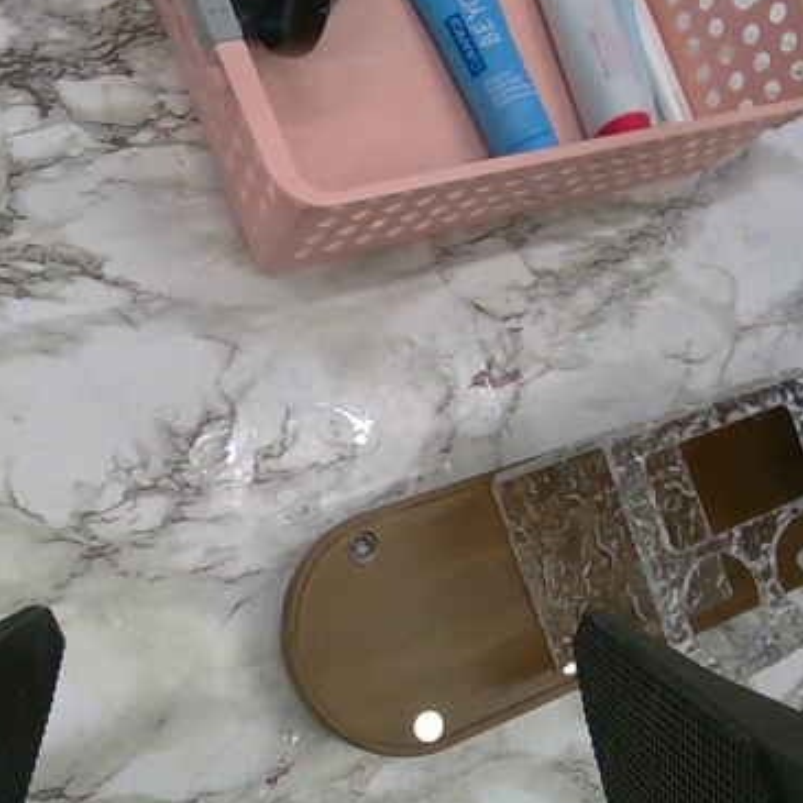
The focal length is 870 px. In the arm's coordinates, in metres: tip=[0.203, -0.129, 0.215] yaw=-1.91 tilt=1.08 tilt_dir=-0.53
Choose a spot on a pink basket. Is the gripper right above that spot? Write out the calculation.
Pink basket: pixel (344, 146)
Spot straight below the gripper: (164, 654)
Offset right in the image: about 0.072 m
Offset up in the image: about 0.231 m
Image right, in the arm's axes = (cos(yaw), sin(yaw)) = (cos(-1.91), sin(-1.91)) = (-0.333, -0.943)
Image up, in the arm's axes = (-sin(yaw), cos(yaw)) = (0.943, -0.333)
Move = offset right * image right + offset up * image up = 0.072 * (-0.333, -0.943) + 0.231 * (0.943, -0.333) = (0.194, -0.145) m
Goal = tip + move = (0.203, -0.129) + (0.194, -0.145) = (0.397, -0.274) m
Distance to move = sqrt(0.194^2 + (-0.145)^2) = 0.242 m
Lined up (within 0.02 m)? 0.242 >= 0.02, so no
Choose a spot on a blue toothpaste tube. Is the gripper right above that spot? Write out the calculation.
Blue toothpaste tube: pixel (496, 91)
Spot straight below the gripper: (164, 654)
Offset right in the image: about 0.139 m
Offset up in the image: about 0.259 m
Image right, in the arm's axes = (cos(yaw), sin(yaw)) = (cos(-1.91), sin(-1.91)) = (-0.333, -0.943)
Image up, in the arm's axes = (-sin(yaw), cos(yaw)) = (0.943, -0.333)
Move = offset right * image right + offset up * image up = 0.139 * (-0.333, -0.943) + 0.259 * (0.943, -0.333) = (0.198, -0.217) m
Goal = tip + move = (0.203, -0.129) + (0.198, -0.217) = (0.401, -0.346) m
Distance to move = sqrt(0.198^2 + (-0.217)^2) = 0.294 m
Lined up (within 0.02 m)? 0.294 >= 0.02, so no
